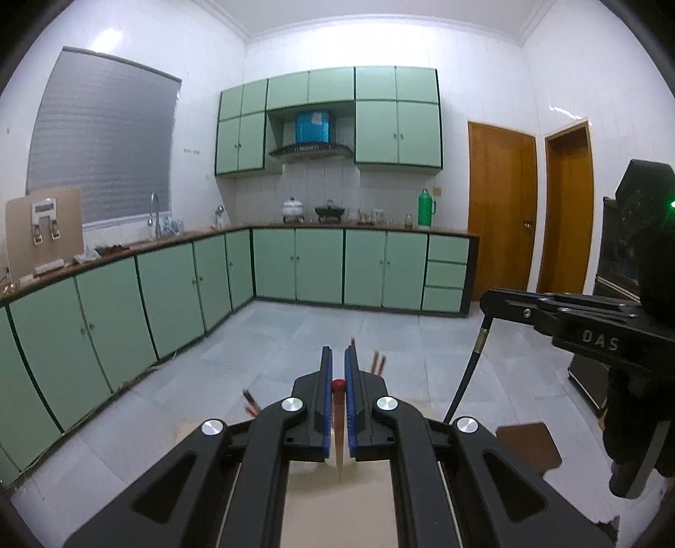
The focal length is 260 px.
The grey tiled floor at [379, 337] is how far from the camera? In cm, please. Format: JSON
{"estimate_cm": 192.9}

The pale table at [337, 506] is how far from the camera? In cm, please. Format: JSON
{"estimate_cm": 30.6}

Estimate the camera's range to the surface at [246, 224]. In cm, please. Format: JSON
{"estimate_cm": 266.9}

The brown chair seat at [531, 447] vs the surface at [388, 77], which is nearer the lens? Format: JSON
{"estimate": "brown chair seat at [531, 447]"}

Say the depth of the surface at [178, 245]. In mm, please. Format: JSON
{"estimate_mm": 1473}

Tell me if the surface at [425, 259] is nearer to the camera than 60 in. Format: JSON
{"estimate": false}

